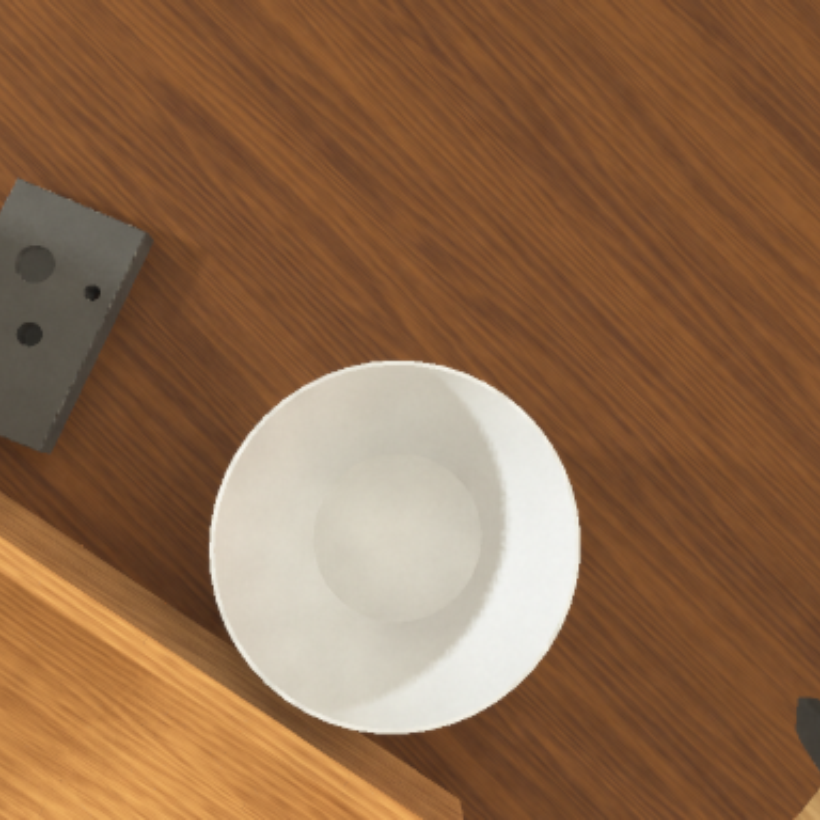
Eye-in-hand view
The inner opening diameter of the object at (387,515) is 0.11 m.
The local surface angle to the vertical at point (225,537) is 22°.
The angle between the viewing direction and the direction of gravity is 6°.
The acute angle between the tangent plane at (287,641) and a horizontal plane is 62°.
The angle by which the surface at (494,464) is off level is 59°.
